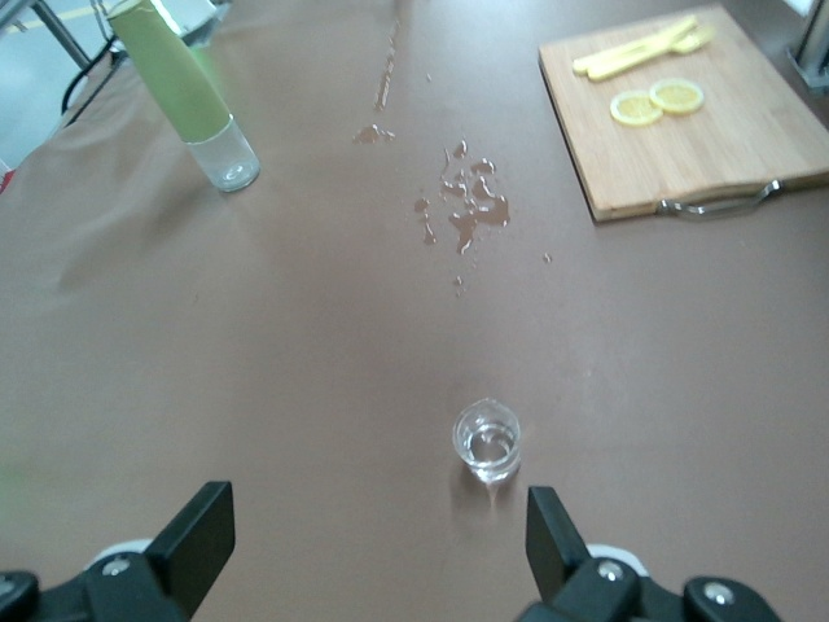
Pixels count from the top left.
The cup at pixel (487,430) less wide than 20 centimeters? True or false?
True.
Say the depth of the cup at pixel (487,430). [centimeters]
About 41.9 centimeters.
